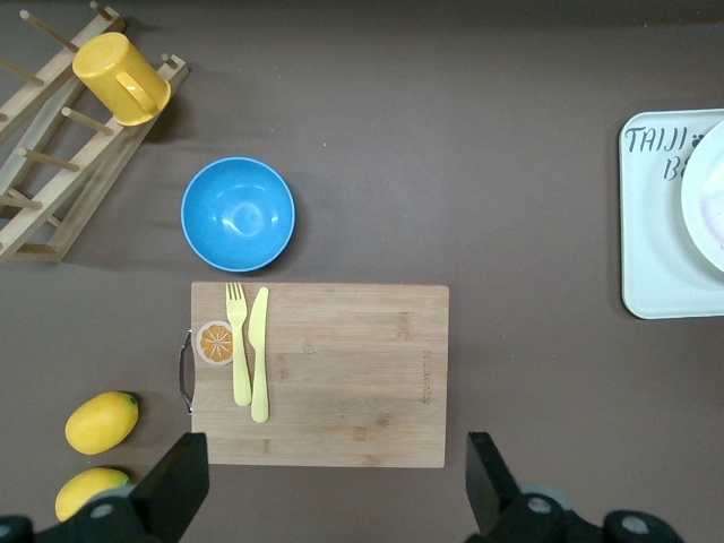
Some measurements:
Along the tool axis, the orange at (215, 344) sits beyond the tool tip by 0.389 m.
To bring the tool in line with the orange at (215, 344), nudge it left.
Depth-wise, along the approach, the cutting board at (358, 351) lies in front of the fingers by 0.392 m.
